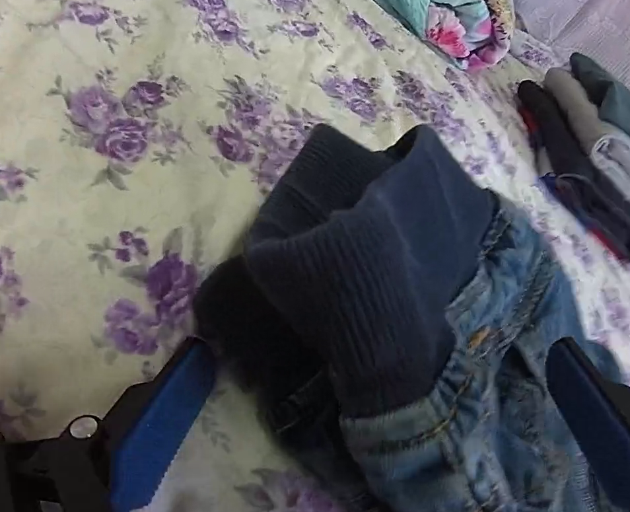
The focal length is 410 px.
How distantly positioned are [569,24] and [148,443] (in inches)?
35.86

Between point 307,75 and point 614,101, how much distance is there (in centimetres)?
38.8

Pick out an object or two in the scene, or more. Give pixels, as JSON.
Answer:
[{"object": "pale bedspread", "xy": [22, 73]}]

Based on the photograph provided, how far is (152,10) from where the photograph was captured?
0.551 ft

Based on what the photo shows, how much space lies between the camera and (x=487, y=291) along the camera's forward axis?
4.67 inches

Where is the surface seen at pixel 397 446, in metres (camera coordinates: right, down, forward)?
(0.017, 0.044, 0.084)

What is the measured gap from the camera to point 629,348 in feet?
1.117

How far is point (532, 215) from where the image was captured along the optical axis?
1.088 ft

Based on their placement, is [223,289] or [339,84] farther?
[339,84]

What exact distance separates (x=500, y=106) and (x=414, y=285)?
44.4cm

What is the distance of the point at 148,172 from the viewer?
13.1cm

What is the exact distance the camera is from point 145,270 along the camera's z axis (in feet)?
0.374

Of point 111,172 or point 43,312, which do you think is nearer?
point 43,312

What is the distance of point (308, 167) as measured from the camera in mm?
102

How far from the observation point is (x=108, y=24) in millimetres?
147

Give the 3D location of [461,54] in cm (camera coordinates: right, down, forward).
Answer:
(15.0, -21.4, 37.0)

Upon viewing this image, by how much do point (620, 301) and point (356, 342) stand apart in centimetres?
46.8

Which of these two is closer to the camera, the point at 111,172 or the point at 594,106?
the point at 111,172
